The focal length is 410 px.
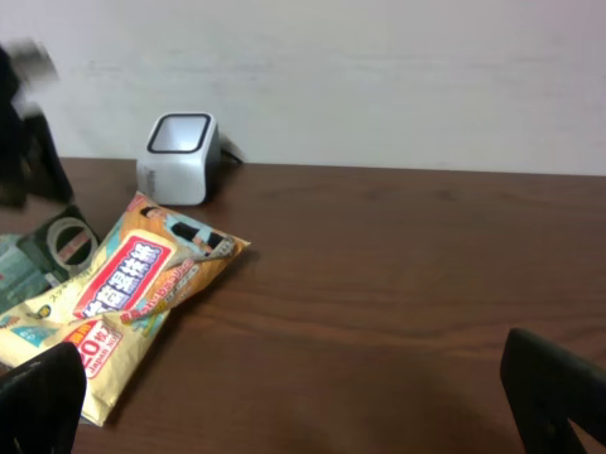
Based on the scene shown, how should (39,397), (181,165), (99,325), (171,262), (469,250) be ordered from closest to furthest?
1. (39,397)
2. (99,325)
3. (171,262)
4. (469,250)
5. (181,165)

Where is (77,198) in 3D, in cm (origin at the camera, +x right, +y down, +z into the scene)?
(-30.3, -3.8, 53.6)

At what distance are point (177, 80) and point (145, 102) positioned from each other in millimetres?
66

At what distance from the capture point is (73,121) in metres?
0.632

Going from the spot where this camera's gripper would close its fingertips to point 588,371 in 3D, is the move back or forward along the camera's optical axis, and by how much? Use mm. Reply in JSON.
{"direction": "back", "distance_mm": 19}

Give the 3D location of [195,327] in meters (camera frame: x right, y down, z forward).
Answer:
(-0.089, 0.083, 0.334)

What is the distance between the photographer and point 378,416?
26.5 centimetres

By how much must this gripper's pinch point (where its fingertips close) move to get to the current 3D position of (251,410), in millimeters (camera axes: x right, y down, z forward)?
(-29, 87, 174)

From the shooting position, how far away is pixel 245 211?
498 millimetres

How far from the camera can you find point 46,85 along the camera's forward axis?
60.5 cm

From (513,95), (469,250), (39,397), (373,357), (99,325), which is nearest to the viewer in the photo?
(39,397)

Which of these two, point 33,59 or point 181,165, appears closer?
point 33,59

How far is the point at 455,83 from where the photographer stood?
0.526 metres

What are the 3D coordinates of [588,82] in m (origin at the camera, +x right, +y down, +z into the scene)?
(0.345, -0.175, 0.506)

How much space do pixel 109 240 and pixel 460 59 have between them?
0.453 meters

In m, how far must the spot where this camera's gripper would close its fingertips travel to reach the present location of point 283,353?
0.224

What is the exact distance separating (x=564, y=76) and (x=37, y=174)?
0.575 meters

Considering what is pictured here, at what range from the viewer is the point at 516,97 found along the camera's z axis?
52.6 centimetres

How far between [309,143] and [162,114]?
0.226 metres

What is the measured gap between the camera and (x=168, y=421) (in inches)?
10.27

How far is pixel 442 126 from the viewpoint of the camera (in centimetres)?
55.7

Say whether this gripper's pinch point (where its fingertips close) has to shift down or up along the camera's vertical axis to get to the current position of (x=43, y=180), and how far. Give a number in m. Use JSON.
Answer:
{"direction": "up", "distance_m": 0.069}

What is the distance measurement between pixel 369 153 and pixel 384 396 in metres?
0.385

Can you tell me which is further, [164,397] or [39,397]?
[164,397]

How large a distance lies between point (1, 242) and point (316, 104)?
40.4 cm

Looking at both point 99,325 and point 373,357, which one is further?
point 373,357

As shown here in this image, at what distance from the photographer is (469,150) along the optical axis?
1.867 feet
